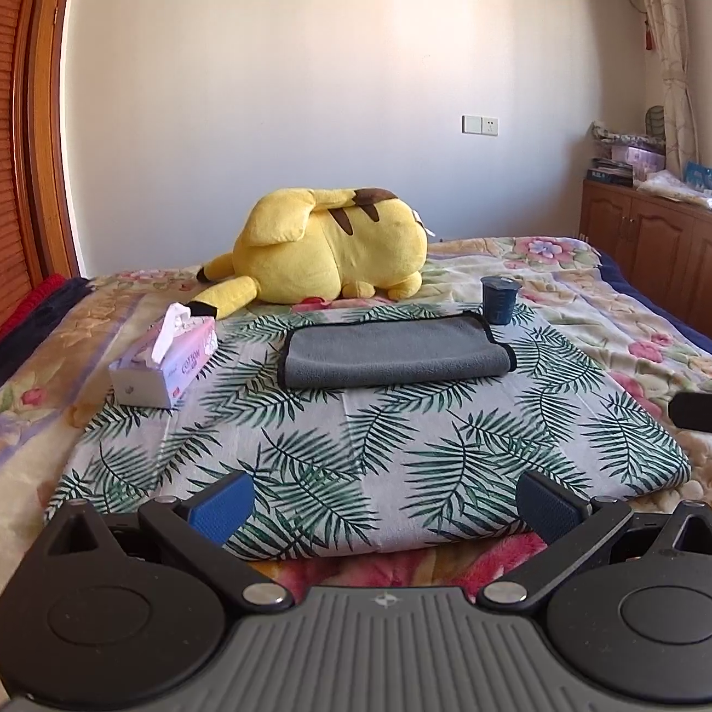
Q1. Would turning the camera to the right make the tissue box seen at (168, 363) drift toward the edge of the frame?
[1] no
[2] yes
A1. 2

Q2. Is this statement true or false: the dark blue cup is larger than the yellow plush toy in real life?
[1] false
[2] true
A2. 1

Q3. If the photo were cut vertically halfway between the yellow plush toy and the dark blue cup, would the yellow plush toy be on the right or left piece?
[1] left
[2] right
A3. 1

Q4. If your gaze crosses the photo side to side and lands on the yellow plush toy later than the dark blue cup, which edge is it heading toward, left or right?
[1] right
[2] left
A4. 2

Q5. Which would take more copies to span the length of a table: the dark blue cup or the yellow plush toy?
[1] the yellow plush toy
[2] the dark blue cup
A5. 2

